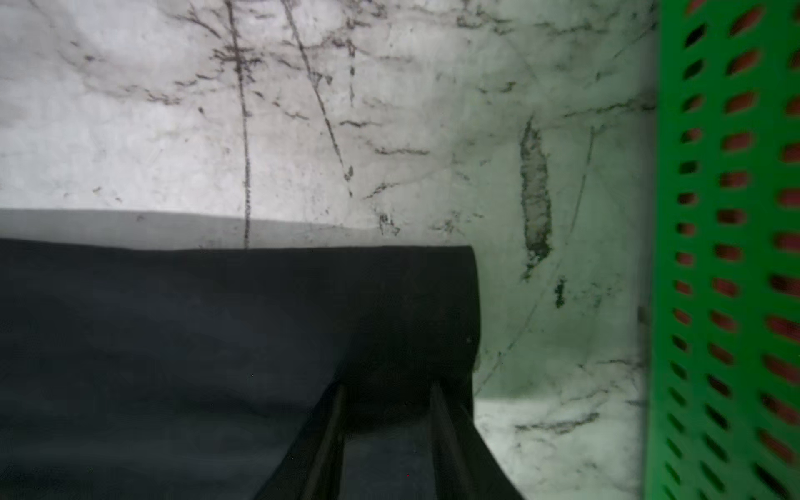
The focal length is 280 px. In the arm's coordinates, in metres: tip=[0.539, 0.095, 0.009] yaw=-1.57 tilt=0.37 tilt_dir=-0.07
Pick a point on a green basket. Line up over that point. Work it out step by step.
Green basket: at (723, 438)
Where the gripper would land: (392, 403)
Error right in the picture ~ 0.084 m
Error up in the picture ~ 0.007 m, after correcting for the viewing angle (in raw pixels, the point is below the landing spot)
Picture right, in the arm's axes = (cos(yaw), sin(yaw)) = (cos(-1.57), sin(-1.57)) = (0.001, -1.000)
Picture up, in the arm's axes = (-sin(yaw), cos(yaw)) = (1.000, 0.001)
Move = error right * picture right + error up * picture up = 0.084 * (0.001, -1.000) + 0.007 * (1.000, 0.001) = (0.007, -0.084) m
New position = tip + move = (0.539, 0.095) + (0.007, -0.084) = (0.546, 0.011) m
Distance to move = sqrt(0.007**2 + (-0.084)**2) = 0.084 m
Lined up already (within 0.02 m)? 0.084 >= 0.02, so no
